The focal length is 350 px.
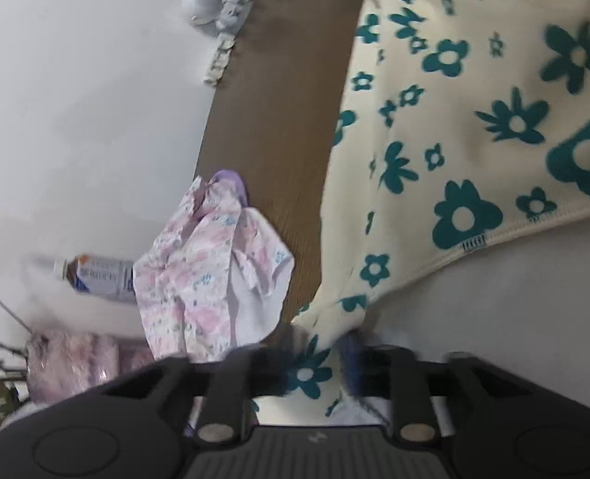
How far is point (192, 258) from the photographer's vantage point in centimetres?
29.5

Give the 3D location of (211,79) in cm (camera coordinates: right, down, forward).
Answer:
(-15.9, -29.9, 59.0)

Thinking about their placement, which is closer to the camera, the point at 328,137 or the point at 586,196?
the point at 586,196

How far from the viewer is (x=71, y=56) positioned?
0.464 m

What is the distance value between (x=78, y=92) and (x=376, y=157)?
570 mm

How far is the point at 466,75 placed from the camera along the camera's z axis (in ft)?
0.413

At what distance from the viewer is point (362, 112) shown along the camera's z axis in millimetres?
185

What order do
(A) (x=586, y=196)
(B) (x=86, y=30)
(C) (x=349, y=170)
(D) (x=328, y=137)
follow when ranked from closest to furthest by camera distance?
1. (A) (x=586, y=196)
2. (C) (x=349, y=170)
3. (D) (x=328, y=137)
4. (B) (x=86, y=30)

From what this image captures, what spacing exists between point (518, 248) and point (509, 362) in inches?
1.65

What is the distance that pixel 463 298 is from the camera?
0.405ft

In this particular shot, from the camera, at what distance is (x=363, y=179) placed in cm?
17.8

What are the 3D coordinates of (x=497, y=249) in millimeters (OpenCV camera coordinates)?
(76, 3, 114)

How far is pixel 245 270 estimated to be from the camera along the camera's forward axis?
10.56 inches

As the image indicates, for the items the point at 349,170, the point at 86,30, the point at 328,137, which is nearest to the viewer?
the point at 349,170

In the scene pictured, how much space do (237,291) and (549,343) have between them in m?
0.216

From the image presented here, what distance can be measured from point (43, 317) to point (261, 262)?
1.531ft

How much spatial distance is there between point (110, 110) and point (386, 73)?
0.527m

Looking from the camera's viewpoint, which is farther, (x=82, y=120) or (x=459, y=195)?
(x=82, y=120)

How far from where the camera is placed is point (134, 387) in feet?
0.261

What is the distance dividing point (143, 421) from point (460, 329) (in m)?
0.116

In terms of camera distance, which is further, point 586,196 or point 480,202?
point 480,202

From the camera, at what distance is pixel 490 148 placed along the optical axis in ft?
0.380

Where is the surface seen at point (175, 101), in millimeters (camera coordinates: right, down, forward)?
(-223, -254, 579)
